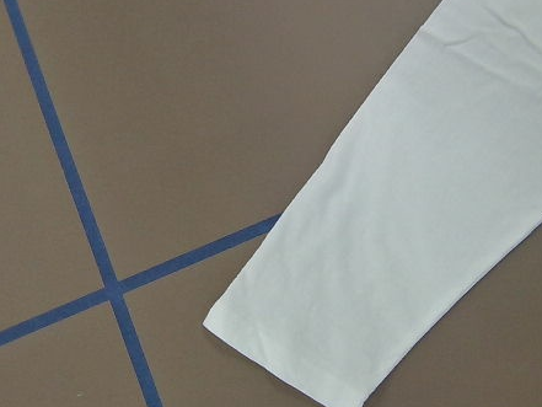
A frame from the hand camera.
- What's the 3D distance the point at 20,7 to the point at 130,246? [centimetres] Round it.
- 23 centimetres
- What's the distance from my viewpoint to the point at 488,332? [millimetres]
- 409 millimetres
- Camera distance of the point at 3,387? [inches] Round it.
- 16 inches
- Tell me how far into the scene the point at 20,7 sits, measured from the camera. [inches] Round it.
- 19 inches
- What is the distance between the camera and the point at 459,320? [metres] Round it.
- 0.41 metres
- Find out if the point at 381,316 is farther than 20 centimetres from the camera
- yes
